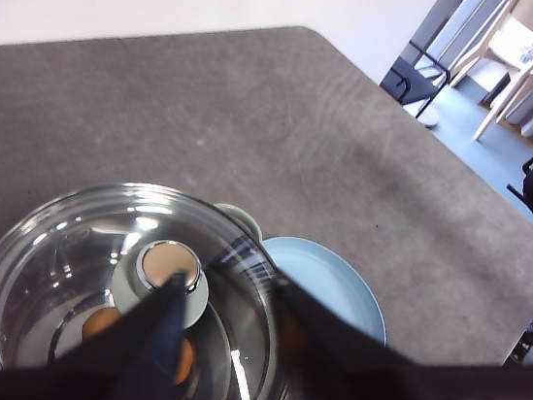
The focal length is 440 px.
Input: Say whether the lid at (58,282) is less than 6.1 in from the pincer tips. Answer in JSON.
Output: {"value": false}
